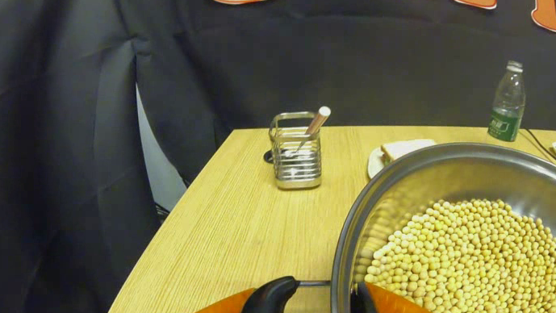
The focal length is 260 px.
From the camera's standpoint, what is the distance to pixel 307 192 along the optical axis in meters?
0.331

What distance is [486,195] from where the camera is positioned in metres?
0.188

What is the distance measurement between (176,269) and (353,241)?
19.5 centimetres

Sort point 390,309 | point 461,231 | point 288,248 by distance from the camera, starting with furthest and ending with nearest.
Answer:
point 288,248
point 461,231
point 390,309

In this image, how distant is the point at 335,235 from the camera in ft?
0.834

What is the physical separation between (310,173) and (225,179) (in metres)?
0.140

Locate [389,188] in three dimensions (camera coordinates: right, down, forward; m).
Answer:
(0.076, 0.025, 0.163)

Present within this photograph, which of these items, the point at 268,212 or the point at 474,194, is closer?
the point at 474,194

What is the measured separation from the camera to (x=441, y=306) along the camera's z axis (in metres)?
0.124

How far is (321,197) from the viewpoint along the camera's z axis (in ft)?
1.044

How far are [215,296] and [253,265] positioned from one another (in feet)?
0.174

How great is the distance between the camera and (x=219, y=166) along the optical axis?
0.430 meters

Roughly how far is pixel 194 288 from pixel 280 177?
0.185 metres

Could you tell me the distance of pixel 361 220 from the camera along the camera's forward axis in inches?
5.64

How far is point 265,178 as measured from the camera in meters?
0.376

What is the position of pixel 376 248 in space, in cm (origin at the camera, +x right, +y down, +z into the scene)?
(7.2, 7.7, 17.0)

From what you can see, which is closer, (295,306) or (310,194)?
(295,306)

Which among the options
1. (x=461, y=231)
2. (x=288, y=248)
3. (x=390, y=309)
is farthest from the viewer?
(x=288, y=248)

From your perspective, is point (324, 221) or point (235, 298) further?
point (324, 221)

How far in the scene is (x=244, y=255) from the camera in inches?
9.60

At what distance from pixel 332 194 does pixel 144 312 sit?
10.61 inches

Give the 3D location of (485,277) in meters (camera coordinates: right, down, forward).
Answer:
(0.162, 0.111, 0.133)

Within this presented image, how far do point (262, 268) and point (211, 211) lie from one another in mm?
122
